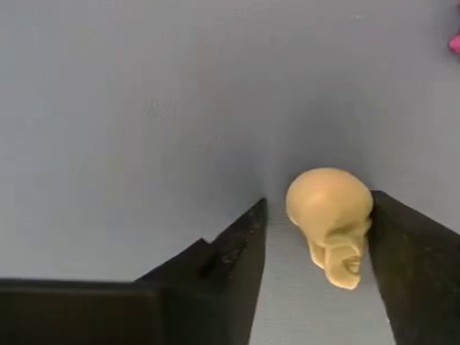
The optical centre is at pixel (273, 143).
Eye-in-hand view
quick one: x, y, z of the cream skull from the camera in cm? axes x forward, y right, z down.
9.2, 1.4, 1.5

